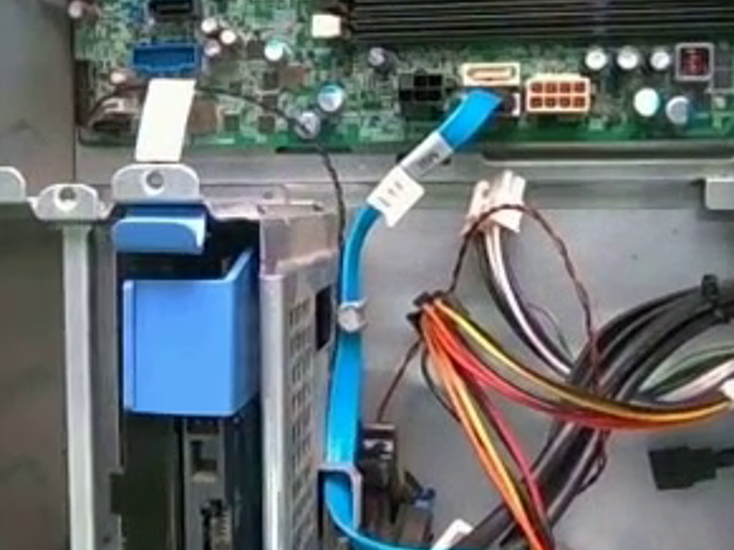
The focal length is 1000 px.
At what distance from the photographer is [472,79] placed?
307 mm

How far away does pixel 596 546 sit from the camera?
337 millimetres

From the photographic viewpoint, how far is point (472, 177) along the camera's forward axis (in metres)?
0.324

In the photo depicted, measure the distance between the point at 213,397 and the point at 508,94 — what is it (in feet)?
0.521

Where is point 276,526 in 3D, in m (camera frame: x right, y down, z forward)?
(-0.018, 0.050, 0.199)

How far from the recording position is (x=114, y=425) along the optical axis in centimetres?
20.0

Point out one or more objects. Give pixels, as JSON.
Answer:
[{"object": "flat cable", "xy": [346, 382]}]

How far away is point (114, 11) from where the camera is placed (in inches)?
12.79

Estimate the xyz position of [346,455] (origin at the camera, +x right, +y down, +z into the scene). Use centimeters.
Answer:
(-0.5, 4.4, 24.7)

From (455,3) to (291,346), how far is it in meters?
0.149

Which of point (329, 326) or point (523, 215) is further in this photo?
point (523, 215)

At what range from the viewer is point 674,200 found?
0.320m

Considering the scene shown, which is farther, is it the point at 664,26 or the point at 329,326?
the point at 664,26

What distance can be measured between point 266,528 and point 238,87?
0.167 metres

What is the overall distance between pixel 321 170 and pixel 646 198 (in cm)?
10.4

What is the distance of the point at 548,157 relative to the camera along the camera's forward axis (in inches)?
12.55

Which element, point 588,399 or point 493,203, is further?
point 493,203

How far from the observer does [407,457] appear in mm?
339
